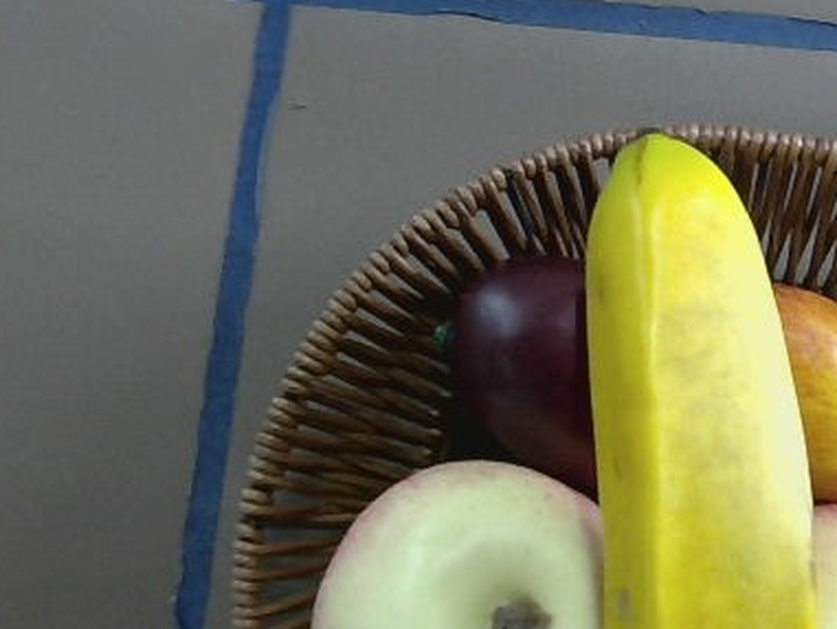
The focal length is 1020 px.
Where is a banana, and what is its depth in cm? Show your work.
Pixel: (697, 425)
Opposite edges: (600, 493), (812, 505)
Span in the image = √((812 - 600)² + (505 - 493)²) = 212 px
Actual span ≈ 4.3 cm
Distance from the camera = focal length · actual span / span in the image = 1020 · 4.3 / 212 = 20.7 cm
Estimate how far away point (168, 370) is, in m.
0.309
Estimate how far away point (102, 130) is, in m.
0.316
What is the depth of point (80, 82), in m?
0.317
